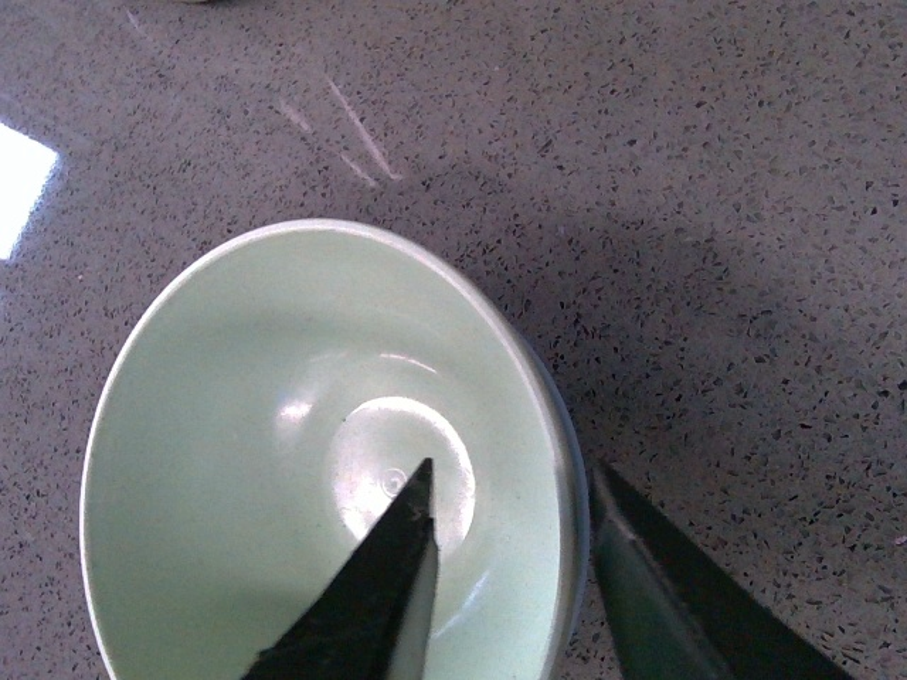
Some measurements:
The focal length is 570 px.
By how much, and which way, is the green bowl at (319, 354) off to the side of the gripper? 4.9 centimetres to the left
how much further forward from the jaw tips to the green bowl approx. 7.3 centimetres
